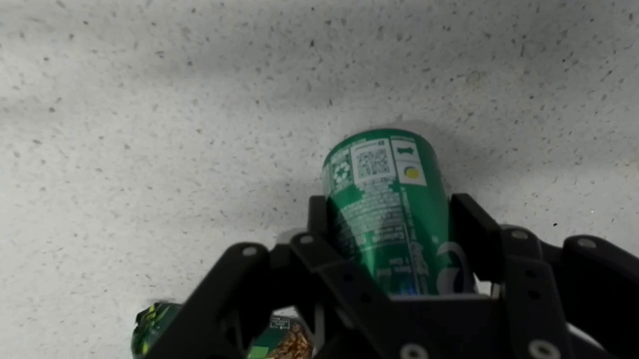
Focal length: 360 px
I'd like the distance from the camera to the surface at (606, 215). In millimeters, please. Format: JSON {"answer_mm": 243}
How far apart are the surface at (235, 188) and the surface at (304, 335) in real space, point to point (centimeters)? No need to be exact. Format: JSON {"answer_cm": 13}
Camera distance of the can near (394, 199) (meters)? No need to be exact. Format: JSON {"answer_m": 0.14}
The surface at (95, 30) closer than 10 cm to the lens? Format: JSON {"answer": false}
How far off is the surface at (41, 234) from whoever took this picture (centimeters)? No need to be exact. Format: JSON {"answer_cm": 20}
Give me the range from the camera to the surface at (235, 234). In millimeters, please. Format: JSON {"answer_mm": 216}
